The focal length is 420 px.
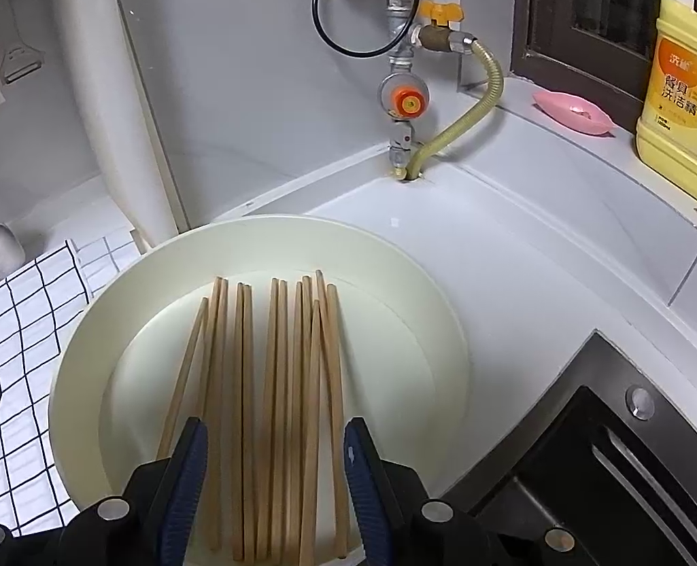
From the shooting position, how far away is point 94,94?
334 mm

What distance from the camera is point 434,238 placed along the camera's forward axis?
466 millimetres

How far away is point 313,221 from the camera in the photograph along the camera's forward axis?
1.160 ft

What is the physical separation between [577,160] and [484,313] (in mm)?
191

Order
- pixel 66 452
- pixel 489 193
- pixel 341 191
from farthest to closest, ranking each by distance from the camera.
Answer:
pixel 341 191
pixel 489 193
pixel 66 452

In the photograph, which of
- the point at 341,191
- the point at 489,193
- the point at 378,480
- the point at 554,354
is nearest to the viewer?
the point at 378,480

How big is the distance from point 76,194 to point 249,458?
49.5 centimetres

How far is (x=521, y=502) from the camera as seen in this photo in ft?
0.862

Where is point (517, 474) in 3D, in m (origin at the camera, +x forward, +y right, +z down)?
(0.279, 0.136, 0.140)

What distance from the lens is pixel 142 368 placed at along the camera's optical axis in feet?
1.021

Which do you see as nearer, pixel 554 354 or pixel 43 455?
pixel 43 455

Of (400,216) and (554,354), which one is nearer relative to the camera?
(554,354)

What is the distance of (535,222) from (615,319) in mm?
139

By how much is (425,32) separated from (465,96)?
100mm

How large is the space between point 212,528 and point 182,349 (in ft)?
0.507

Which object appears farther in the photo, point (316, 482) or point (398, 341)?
point (398, 341)

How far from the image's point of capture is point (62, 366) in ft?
0.811

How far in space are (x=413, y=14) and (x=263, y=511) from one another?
0.470 metres

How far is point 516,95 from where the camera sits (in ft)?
1.452

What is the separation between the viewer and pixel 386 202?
0.513 metres

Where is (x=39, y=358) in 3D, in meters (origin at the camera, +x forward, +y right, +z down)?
(0.339, -0.315, 0.071)

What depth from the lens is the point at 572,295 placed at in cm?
40.9

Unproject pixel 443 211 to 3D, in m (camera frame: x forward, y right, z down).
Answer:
(0.503, 0.118, -0.089)
